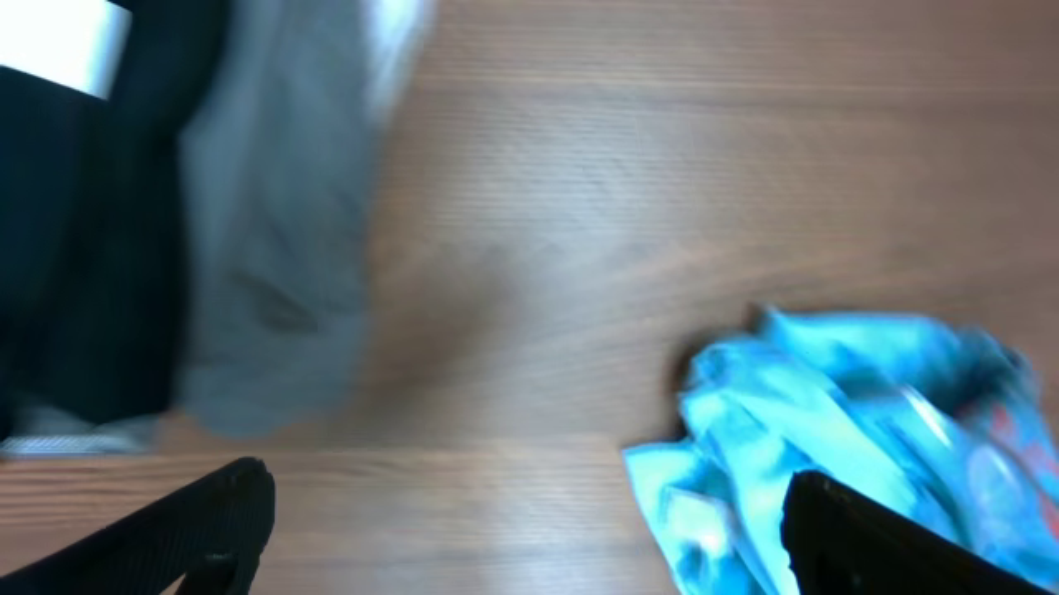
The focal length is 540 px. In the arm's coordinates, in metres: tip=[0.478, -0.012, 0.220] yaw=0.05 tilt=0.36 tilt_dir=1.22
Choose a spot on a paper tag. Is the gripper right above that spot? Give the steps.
Paper tag: pixel (60, 33)
Where the gripper would land: (474, 306)
Offset right in the image ≈ -0.116 m
Offset up in the image ≈ 0.096 m
Image right, in the arm's axes = (cos(yaw), sin(yaw)) = (cos(0.05), sin(0.05)) = (0.999, 0.050)
Image up, in the arm's axes = (-sin(yaw), cos(yaw)) = (-0.050, 0.999)
Move = offset right * image right + offset up * image up = -0.116 * (0.999, 0.050) + 0.096 * (-0.050, 0.999) = (-0.121, 0.090) m
Goal = tip + move = (0.478, -0.012) + (-0.121, 0.090) = (0.357, 0.078) m
Length of the move = sqrt((-0.121)^2 + 0.090^2) = 0.151 m
Lined up (within 0.02 m)? 0.151 >= 0.02, so no
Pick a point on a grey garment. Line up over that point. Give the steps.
Grey garment: pixel (282, 138)
Where the gripper would land: (474, 306)
Offset right in the image ≈ -0.079 m
Offset up in the image ≈ 0.080 m
Image right, in the arm's axes = (cos(yaw), sin(yaw)) = (cos(0.05), sin(0.05)) = (0.999, 0.050)
Image up, in the arm's axes = (-sin(yaw), cos(yaw)) = (-0.050, 0.999)
Move = offset right * image right + offset up * image up = -0.079 * (0.999, 0.050) + 0.080 * (-0.050, 0.999) = (-0.083, 0.076) m
Goal = tip + move = (0.478, -0.012) + (-0.083, 0.076) = (0.395, 0.064) m
Length of the move = sqrt((-0.083)^2 + 0.076^2) = 0.113 m
Lined up to begin with (within 0.02 m)? 0.113 >= 0.02, so no
